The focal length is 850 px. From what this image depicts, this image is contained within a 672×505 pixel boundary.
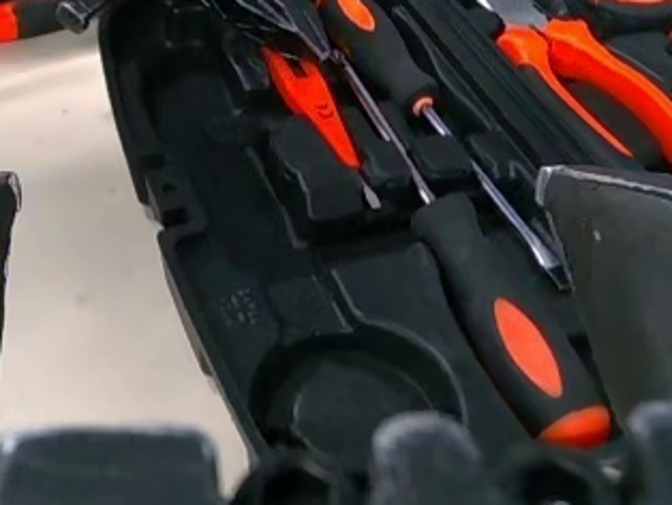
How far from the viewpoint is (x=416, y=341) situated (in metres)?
0.254

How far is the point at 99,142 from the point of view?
1.030ft

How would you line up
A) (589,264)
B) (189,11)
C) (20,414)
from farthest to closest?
(189,11)
(20,414)
(589,264)

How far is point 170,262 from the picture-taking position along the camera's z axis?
252mm

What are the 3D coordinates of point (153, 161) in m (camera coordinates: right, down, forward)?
(-0.063, -0.031, 0.284)

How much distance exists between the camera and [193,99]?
12.68 inches

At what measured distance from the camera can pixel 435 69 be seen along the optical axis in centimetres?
34.4

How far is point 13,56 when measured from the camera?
34.2 centimetres

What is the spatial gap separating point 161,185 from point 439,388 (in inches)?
4.26

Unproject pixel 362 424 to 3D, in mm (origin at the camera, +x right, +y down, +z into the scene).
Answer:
(7, 47, 238)

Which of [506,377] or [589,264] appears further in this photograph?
[506,377]

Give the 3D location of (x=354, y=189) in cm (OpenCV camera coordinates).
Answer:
(0.6, -2.2, 29.4)

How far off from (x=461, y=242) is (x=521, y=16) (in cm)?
14.6

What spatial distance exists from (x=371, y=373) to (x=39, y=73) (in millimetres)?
192

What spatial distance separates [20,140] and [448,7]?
187 millimetres

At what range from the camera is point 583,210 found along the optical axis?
0.316 ft

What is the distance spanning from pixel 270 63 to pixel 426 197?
3.47 inches

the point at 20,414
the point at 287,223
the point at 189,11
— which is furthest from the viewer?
the point at 189,11

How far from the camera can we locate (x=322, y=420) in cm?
23.7

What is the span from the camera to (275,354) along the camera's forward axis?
0.246 metres

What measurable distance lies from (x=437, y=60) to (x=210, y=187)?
0.114 meters

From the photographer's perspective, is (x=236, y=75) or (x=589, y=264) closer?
(x=589, y=264)

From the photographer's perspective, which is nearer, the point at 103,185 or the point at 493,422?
the point at 493,422
